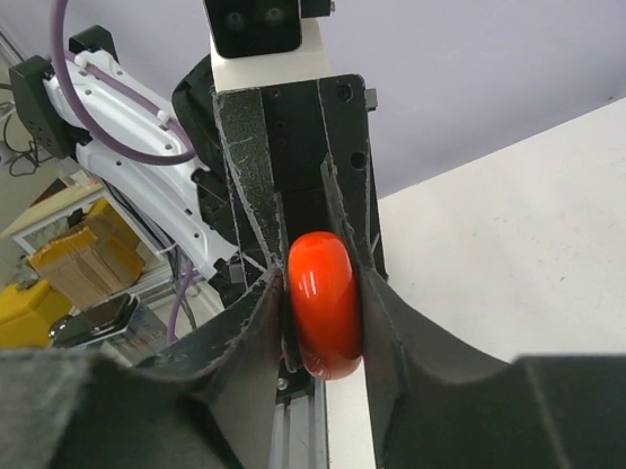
In the comparison between point (589,224) and point (399,167), the closer to the camera is point (589,224).
Of point (27,277) and point (356,405), the one farther from the camera is point (27,277).
Along the camera's viewing axis, point (271,139) is 0.205 m out.
Point (27,277) and point (356,405) sit about 2.448 m from each other.
